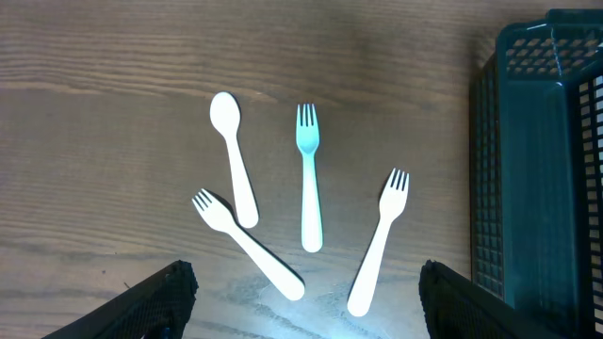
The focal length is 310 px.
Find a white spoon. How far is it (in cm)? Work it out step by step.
Location: (224, 113)
Opposite edges: (221, 92), (245, 227)
Apparent size = sqrt((245 - 221)^2 + (227 - 92)^2) = 137 px
Physical size ≈ 15.9 cm
Depth = focal length * physical size / apparent size = 310 * 15.9 / 137 = 36.0 cm
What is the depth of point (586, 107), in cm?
30.9
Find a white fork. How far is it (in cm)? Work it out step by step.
Location: (392, 201)
Opposite edges: (354, 315), (402, 172)
Apparent size = sqrt((402 - 354)^2 + (315 - 172)^2) = 151 px
Physical size ≈ 16.0 cm
Depth = focal length * physical size / apparent size = 310 * 16.0 / 151 = 32.8 cm
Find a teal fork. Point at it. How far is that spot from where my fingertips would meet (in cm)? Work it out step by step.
Where the fingertips would meet: at (301, 278), depth ≈ 9.5 cm
Teal fork: at (306, 135), depth ≈ 34.1 cm
Forward = object depth - fingertip depth = 34.1 - 9.5 = 24.6 cm
Right of the fingertips ≈ 0.4 cm
Down from the fingertips ≈ -7.3 cm
Straight-line distance = sqrt(forward^2 + right^2 + down^2) = sqrt(24.6^2 + 0.4^2 + (-7.3)^2) = 25.7 cm
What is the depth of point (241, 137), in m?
0.352
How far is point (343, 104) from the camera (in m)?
0.349
